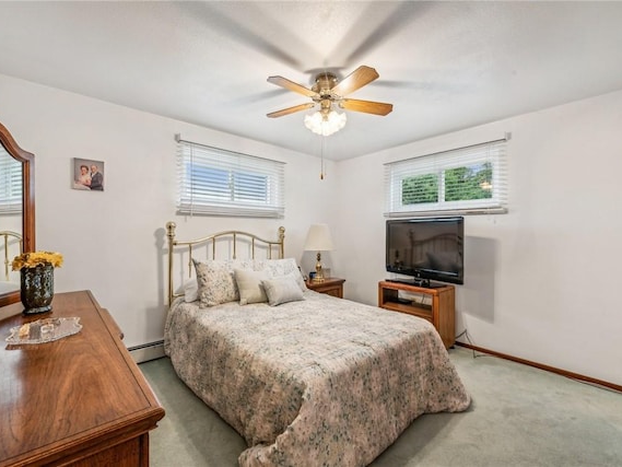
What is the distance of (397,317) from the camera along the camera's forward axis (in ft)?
7.66

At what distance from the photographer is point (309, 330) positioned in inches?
80.6

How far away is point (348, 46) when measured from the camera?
1.83 m

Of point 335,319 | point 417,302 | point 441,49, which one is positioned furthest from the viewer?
point 417,302

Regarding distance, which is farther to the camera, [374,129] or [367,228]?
[367,228]

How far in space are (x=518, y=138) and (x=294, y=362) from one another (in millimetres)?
2993

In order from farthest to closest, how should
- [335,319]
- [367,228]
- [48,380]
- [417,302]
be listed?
[367,228], [417,302], [335,319], [48,380]

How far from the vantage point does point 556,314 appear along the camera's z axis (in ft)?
9.09

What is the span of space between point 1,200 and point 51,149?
104cm

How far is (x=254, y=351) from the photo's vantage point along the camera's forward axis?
175 centimetres

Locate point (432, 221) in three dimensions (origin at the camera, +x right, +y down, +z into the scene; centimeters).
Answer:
(130, -13, 329)

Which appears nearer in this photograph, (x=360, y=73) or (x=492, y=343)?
(x=360, y=73)

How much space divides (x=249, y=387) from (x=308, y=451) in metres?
0.47

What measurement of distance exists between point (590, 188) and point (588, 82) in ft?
2.80

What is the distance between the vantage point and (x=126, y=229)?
2730mm

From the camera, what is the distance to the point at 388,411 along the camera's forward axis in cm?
178

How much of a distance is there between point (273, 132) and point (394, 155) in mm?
1617

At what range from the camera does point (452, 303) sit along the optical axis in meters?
3.28

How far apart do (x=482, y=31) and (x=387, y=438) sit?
93.6 inches

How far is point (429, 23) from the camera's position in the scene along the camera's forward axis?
165 centimetres

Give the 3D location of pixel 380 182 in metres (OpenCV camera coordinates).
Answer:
(0.94, -0.70, 4.11)

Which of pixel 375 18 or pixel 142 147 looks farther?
pixel 142 147

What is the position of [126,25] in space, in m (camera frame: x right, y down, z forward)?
(-1.03, -1.16, 1.65)
